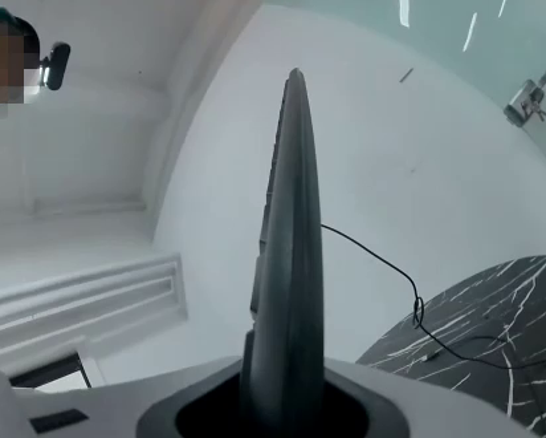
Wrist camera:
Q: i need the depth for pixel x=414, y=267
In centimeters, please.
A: About 67.6 centimeters from the camera.
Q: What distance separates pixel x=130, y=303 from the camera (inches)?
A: Looks like 60.1 inches.
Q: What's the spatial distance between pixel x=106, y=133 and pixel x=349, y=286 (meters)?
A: I'd say 2.554 meters.
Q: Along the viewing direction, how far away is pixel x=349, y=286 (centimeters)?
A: Pixel x=349, y=286 sits about 83.7 centimeters away.
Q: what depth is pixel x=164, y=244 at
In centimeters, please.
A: It's roughly 184.2 centimeters from the lens.
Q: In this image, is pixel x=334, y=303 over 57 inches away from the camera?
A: no
